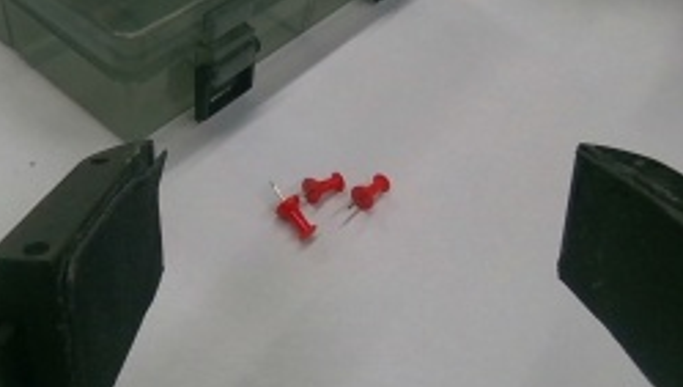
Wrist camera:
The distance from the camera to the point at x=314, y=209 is 20 centimetres.
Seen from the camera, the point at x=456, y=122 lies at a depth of 25 centimetres.
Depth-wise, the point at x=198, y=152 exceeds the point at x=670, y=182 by 12 centimetres.
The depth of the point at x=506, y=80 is 27 centimetres.
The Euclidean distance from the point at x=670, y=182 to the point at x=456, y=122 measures 16 centimetres.
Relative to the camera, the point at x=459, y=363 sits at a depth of 18 centimetres.
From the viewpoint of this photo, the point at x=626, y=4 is 34 centimetres away.
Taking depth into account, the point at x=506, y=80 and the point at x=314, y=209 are 12 centimetres apart.
